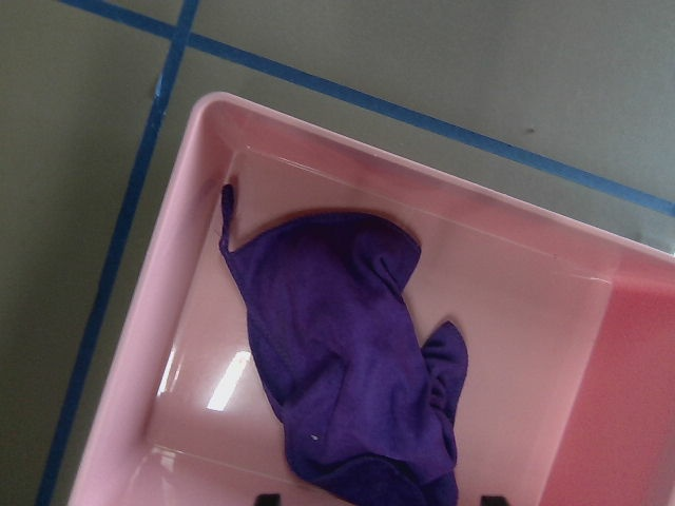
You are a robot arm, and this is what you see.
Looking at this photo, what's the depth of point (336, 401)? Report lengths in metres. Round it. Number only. 0.33
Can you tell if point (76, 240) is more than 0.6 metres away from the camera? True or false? False.
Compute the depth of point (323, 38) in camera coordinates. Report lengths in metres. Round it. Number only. 0.35
